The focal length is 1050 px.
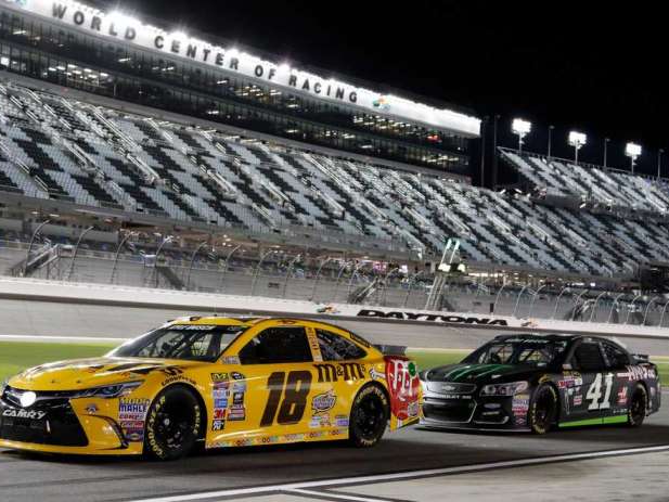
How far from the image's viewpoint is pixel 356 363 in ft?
36.4

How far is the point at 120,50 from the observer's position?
63284 mm

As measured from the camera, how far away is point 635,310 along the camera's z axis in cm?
5016

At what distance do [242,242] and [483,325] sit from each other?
64.4 feet

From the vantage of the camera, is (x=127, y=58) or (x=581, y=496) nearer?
(x=581, y=496)

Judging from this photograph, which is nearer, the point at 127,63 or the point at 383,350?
the point at 383,350

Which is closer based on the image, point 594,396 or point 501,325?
point 594,396

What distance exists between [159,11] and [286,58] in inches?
389

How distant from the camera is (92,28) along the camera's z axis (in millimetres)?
60580

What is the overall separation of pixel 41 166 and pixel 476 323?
23007 mm

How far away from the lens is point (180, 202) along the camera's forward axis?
187 ft

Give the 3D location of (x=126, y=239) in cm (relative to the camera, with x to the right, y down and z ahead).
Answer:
(-597, -34, 3016)

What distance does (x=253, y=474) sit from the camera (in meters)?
8.66

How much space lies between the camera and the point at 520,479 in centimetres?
913

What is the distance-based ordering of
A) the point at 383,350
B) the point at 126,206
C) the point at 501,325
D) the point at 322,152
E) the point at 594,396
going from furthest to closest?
the point at 322,152
the point at 126,206
the point at 501,325
the point at 594,396
the point at 383,350

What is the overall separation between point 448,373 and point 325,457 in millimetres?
3794

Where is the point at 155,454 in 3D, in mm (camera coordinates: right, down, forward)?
(-1508, 1718, 8861)

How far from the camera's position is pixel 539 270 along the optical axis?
2895 inches

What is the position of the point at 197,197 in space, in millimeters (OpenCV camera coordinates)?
(-7599, -2955, 58518)

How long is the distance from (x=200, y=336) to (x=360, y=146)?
69.0 meters

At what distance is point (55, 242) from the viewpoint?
110 ft

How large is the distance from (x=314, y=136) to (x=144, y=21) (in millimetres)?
16535

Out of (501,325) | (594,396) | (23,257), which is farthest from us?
(501,325)
